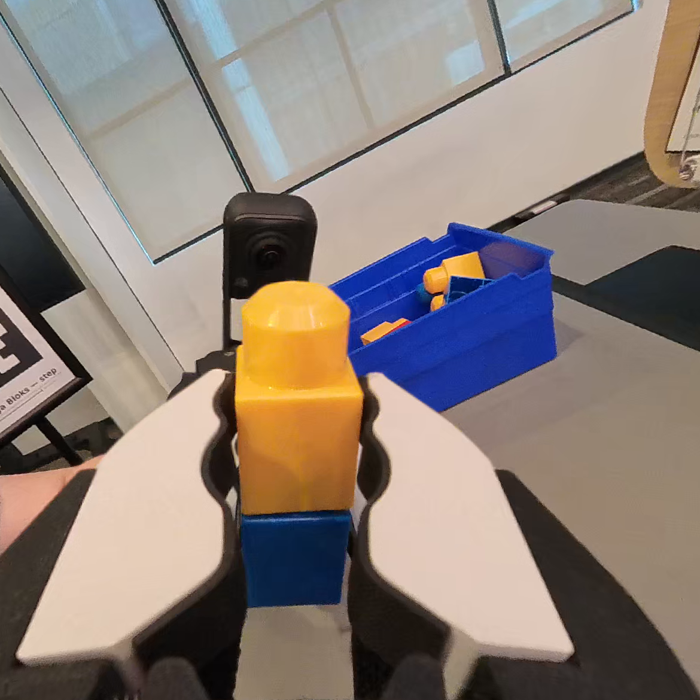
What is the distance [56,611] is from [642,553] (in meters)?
0.304

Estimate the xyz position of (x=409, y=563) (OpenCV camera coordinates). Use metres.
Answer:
(0.009, 0.033, 0.072)

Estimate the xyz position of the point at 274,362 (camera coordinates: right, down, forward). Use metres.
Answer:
(-0.018, 0.003, 0.110)

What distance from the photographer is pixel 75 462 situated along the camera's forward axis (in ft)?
3.078

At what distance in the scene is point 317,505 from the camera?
0.413 feet

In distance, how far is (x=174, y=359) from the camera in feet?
9.605

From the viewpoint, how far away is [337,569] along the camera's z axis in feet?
0.446

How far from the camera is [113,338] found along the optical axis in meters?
2.689

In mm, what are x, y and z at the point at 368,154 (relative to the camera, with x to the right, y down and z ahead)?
(82, -1078, 2884)

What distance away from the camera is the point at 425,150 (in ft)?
9.644

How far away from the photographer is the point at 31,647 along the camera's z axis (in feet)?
0.180

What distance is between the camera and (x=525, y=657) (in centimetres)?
6.0

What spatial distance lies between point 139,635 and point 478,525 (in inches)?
2.17

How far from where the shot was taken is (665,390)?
1.243ft
